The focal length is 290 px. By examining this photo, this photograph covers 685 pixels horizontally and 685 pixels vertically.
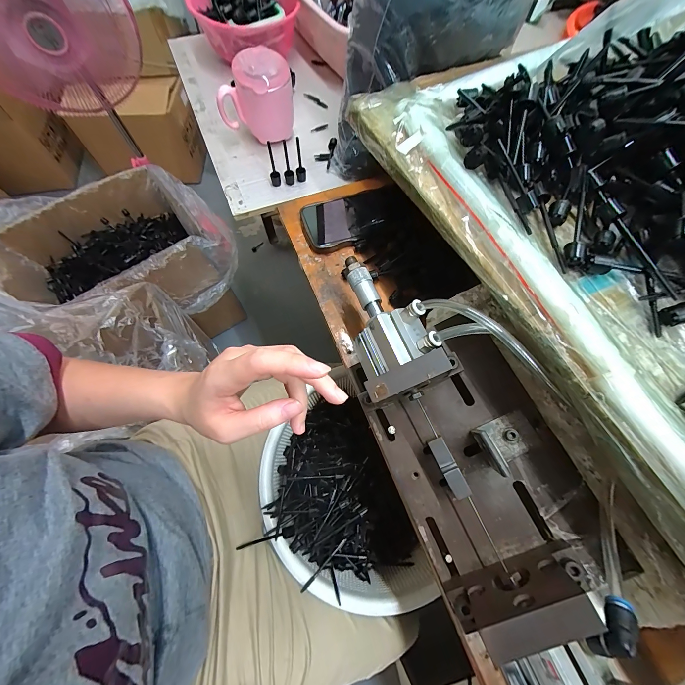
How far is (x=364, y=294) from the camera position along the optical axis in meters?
0.298

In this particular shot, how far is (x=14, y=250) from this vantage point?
784 mm

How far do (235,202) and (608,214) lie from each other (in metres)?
0.436

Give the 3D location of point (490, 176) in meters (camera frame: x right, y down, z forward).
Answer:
(0.130, -0.146, 0.255)

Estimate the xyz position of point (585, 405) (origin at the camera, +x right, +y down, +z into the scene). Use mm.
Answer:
(166, 43, 197)

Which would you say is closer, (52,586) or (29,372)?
(52,586)

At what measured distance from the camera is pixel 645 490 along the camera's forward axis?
18.1 centimetres

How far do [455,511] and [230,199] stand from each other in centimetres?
48.8

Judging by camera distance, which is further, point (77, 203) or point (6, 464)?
point (77, 203)

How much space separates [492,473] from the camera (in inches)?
10.41

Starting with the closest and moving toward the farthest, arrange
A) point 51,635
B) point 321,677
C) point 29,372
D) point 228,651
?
point 51,635, point 29,372, point 228,651, point 321,677

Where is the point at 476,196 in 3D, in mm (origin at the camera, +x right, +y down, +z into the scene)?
(111, -121, 240)

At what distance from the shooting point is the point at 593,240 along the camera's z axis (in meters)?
0.232

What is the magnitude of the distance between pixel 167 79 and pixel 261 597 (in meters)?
1.675

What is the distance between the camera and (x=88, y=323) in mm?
606

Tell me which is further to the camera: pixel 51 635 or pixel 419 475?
pixel 419 475

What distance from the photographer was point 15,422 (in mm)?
227

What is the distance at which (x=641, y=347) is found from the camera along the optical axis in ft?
0.672

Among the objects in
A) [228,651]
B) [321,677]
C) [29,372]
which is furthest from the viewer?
[321,677]

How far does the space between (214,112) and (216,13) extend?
6.77 inches

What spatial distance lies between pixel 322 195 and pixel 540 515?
468 millimetres

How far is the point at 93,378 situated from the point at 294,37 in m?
0.671

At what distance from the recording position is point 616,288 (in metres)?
0.226
